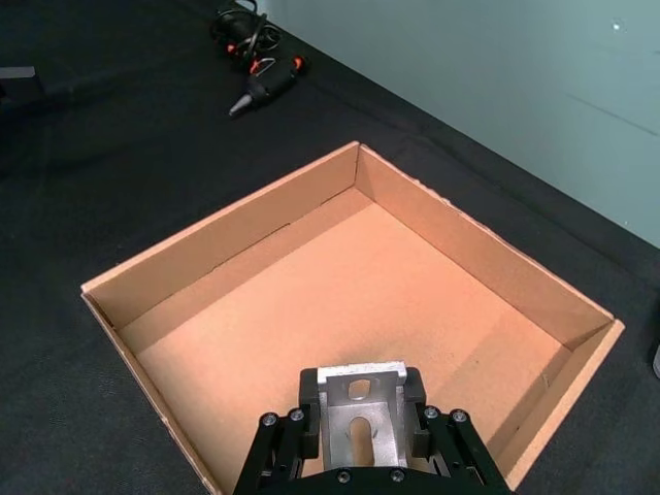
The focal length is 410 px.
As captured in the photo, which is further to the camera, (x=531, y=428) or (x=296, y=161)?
(x=296, y=161)

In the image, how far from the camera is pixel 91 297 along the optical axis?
205 mm

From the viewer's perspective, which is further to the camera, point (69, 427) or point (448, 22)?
point (448, 22)

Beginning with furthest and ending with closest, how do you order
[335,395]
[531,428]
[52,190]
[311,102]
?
1. [311,102]
2. [52,190]
3. [531,428]
4. [335,395]

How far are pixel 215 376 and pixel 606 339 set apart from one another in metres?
0.204

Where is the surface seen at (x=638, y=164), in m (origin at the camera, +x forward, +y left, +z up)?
(0.521, -0.401, 0.109)

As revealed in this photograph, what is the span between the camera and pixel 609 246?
11.80 inches

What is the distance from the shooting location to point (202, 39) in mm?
471

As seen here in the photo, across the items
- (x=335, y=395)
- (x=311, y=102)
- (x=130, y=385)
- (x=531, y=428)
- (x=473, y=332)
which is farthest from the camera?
(x=311, y=102)

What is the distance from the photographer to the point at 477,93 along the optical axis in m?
0.645

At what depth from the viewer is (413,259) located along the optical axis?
0.279m

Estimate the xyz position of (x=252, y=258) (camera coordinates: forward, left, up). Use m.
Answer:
(0.270, 0.051, -0.007)

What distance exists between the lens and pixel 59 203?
293 millimetres

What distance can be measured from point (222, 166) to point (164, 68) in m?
0.176

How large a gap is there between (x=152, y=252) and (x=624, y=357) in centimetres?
28.3

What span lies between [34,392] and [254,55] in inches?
13.16

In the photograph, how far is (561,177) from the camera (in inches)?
24.01

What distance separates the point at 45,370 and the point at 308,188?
188 millimetres

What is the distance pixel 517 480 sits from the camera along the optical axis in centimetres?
15.8

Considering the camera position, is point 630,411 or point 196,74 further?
point 196,74

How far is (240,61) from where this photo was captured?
0.414 meters

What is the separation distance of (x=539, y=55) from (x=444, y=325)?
0.482m

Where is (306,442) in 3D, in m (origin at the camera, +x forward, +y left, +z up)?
(0.134, 0.007, -0.064)
